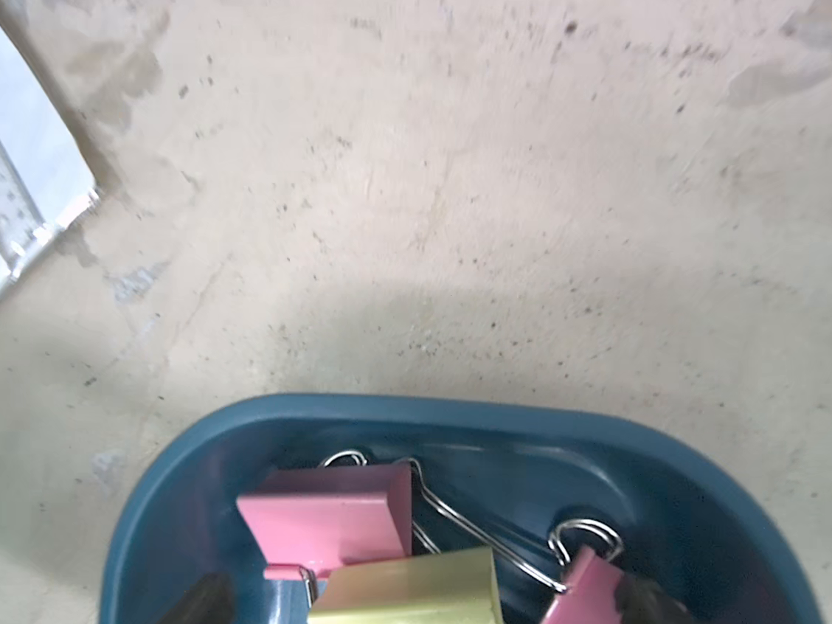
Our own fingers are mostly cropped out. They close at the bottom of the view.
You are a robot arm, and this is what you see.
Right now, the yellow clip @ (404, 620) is 50 millimetres from the gripper tips.
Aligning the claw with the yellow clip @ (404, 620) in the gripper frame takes 6 millimetres left and 42 millimetres down.
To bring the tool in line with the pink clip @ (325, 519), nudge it left.
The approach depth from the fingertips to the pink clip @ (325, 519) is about 48 millimetres.
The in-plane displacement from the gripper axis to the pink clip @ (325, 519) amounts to 31 millimetres left and 29 millimetres down.
